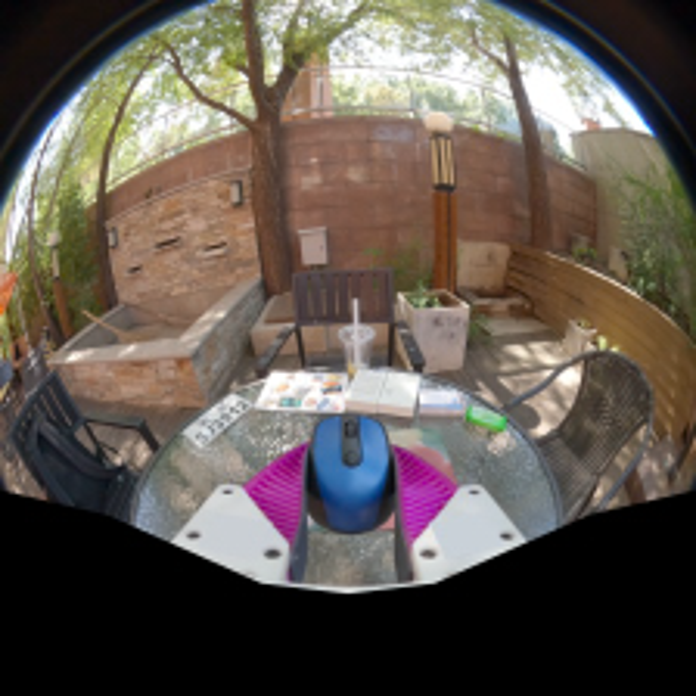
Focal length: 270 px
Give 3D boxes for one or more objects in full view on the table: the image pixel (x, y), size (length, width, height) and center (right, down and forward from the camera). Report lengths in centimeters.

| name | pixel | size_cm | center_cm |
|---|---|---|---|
| green plastic object | [483, 417] | [9.1, 4.0, 1.8] | [28.1, 14.8, 49.4] |

